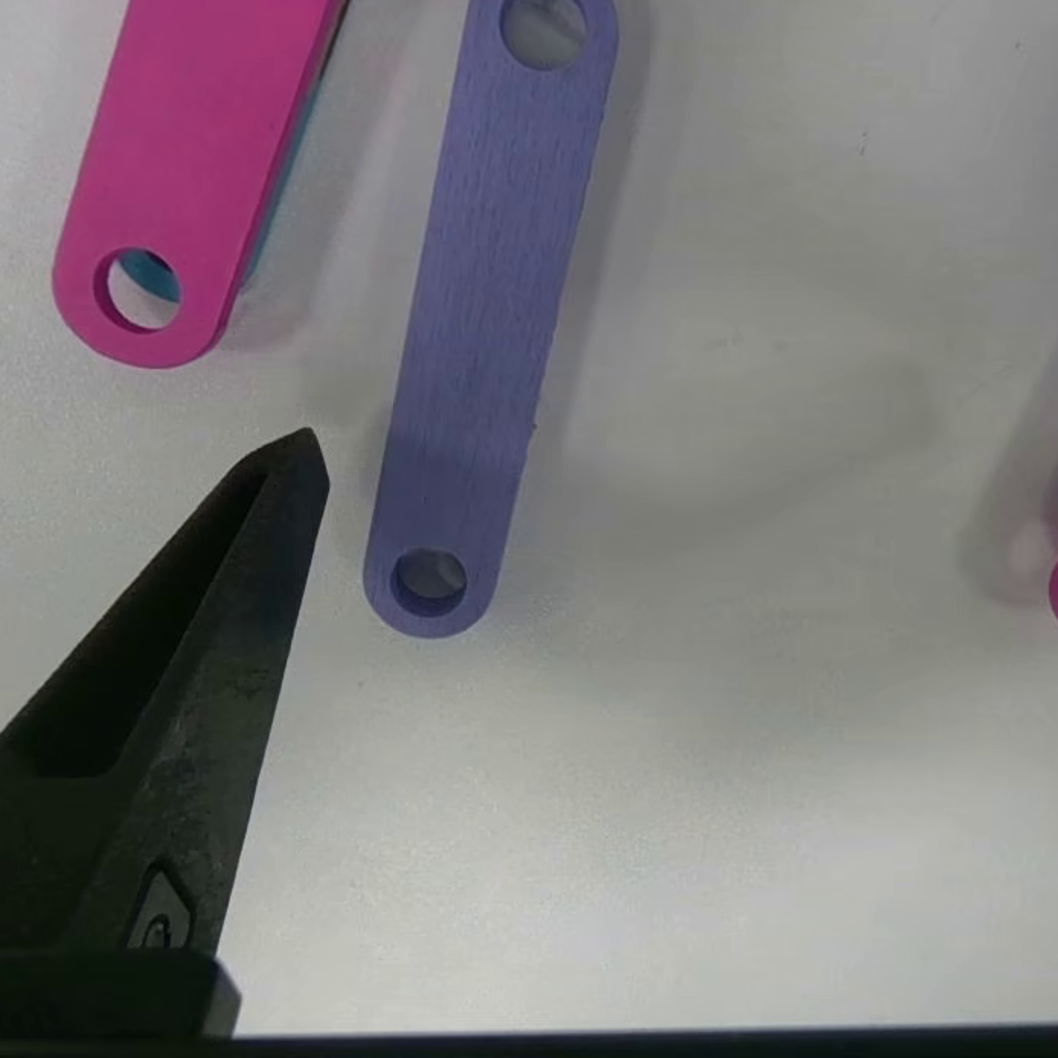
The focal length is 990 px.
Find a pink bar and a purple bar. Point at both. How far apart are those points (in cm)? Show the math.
Pink bar: pixel (201, 145), depth ≈ 11.2 cm
Purple bar: pixel (493, 298), depth ≈ 12.3 cm
Difference in the image plane ≈ 3.5 cm
Depth difference = 12.3 - 11.2 = 1.1 cm
Straight-line distance = √(difference in the image plane² + depth difference²) = √(3.5² + 1.1²) = 3.7 cm
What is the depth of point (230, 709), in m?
0.090
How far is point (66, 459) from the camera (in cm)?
13.1
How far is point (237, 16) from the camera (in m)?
0.109
